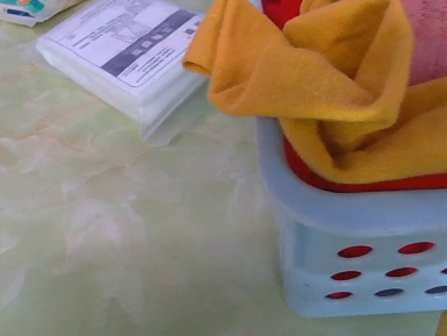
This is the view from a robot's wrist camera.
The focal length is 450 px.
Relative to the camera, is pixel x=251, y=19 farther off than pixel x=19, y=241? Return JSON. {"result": false}
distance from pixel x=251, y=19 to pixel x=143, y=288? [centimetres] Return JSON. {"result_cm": 10.7}
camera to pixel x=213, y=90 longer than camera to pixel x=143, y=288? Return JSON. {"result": false}
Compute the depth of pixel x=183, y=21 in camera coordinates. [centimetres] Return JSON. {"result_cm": 23.7}
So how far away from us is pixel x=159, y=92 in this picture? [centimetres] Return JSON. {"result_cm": 21.2}
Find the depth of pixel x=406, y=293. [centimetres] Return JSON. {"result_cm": 13.8}
